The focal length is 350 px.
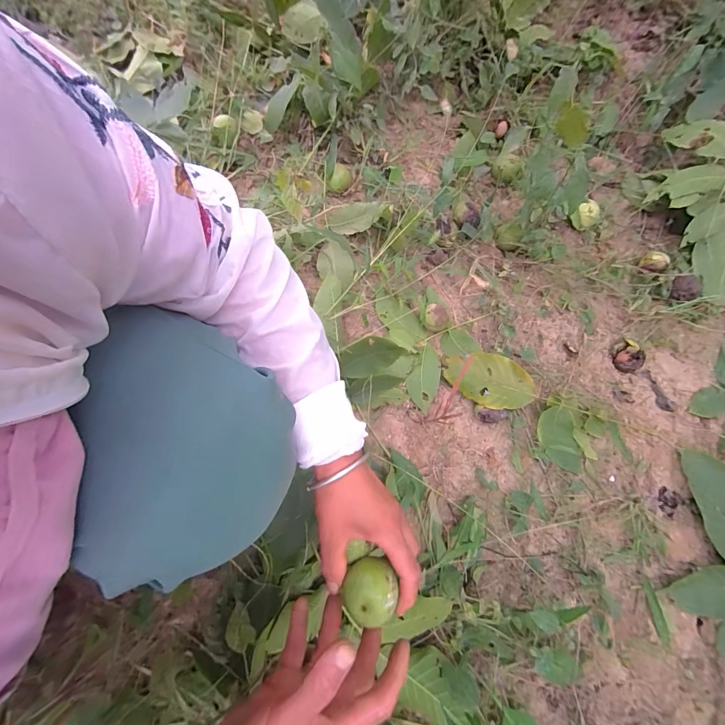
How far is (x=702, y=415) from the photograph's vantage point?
0.54 metres

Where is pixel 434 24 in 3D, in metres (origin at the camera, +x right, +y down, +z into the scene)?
(0.128, -0.600, 0.618)

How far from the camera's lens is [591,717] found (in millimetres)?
420

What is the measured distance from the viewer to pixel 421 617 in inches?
15.51

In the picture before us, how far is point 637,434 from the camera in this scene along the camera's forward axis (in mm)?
521

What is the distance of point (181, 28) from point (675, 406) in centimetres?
113.7

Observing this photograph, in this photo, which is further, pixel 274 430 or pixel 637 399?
pixel 637 399

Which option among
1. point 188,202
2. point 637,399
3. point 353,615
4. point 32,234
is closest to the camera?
point 32,234

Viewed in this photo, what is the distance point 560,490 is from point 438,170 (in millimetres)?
577

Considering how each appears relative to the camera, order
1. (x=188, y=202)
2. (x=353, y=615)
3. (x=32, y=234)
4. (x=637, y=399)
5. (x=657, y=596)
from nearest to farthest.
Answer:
(x=32, y=234) < (x=188, y=202) < (x=353, y=615) < (x=657, y=596) < (x=637, y=399)

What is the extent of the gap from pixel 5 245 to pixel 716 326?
0.85 meters

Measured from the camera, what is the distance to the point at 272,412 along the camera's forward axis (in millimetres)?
210

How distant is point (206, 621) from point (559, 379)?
60.6cm

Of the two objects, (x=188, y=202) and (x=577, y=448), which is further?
(x=577, y=448)

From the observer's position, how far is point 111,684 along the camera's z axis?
1.345 ft

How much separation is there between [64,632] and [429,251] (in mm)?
743

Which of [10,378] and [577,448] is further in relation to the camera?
[577,448]

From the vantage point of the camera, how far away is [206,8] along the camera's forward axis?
70.3 centimetres

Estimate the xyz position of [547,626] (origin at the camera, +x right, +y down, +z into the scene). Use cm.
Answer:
(19.4, 27.8, 36.7)

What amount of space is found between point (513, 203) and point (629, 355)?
13.06 inches

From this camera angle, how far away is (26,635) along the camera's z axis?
17.4cm

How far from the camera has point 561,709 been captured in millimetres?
423

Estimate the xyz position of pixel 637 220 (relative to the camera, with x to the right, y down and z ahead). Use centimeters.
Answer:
(51.6, -26.7, 65.5)
